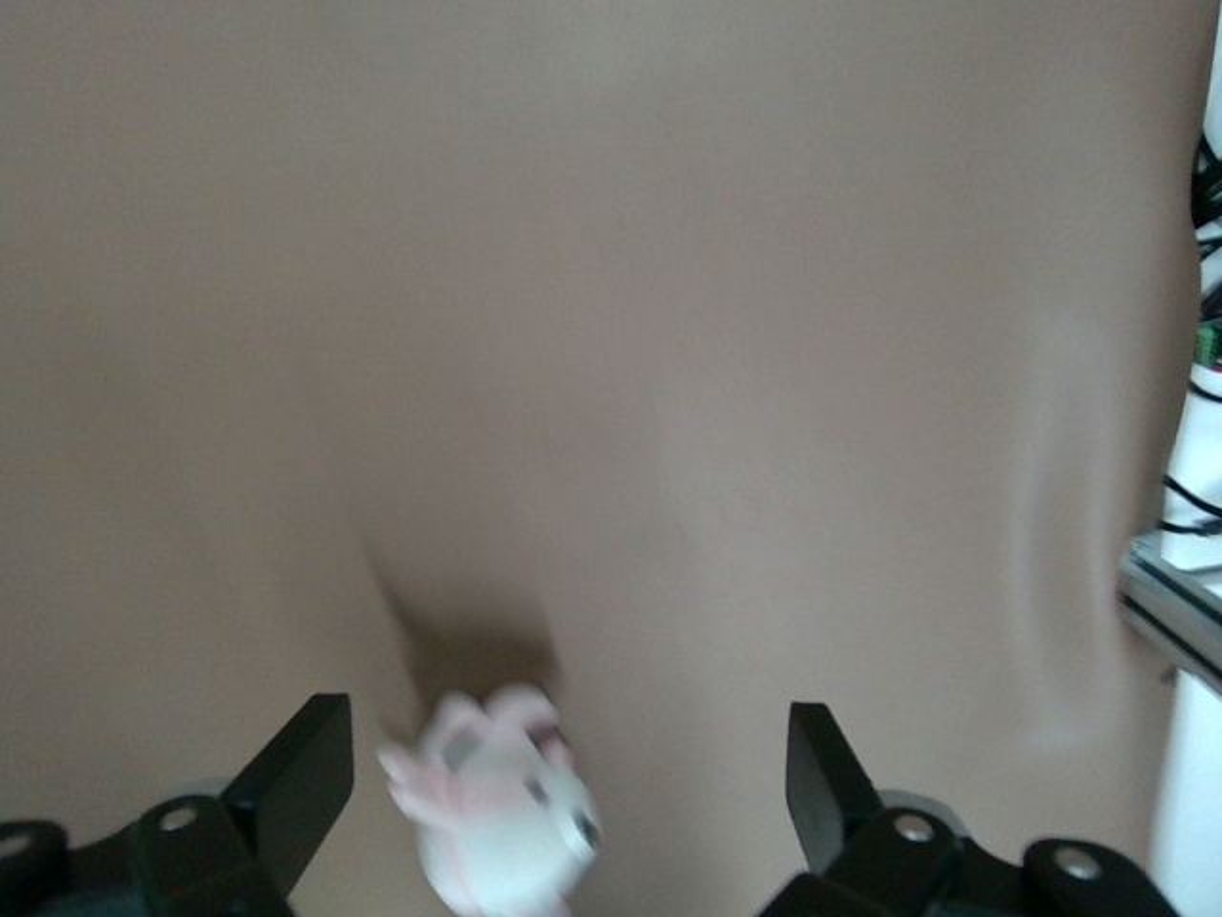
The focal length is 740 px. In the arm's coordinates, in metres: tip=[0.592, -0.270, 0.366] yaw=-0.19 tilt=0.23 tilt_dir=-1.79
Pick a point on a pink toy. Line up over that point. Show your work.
Pink toy: pixel (493, 797)
Where the gripper would land: (602, 397)
Offset right in the image ≈ -0.075 m
Offset up in the image ≈ -0.239 m
Image right, in the arm's axes = (cos(yaw), sin(yaw)) = (cos(-0.19), sin(-0.19)) = (0.982, -0.189)
Image up, in the arm's axes = (-sin(yaw), cos(yaw)) = (0.189, 0.982)
Move = offset right * image right + offset up * image up = -0.075 * (0.982, -0.189) + (-0.239) * (0.189, 0.982) = (-0.119, -0.221) m
Goal = tip + move = (0.592, -0.270) + (-0.119, -0.221) = (0.473, -0.491) m
Length of the move = sqrt((-0.119)^2 + (-0.221)^2) = 0.251 m
Lined up before moving (within 0.02 m)? 0.251 >= 0.02, so no
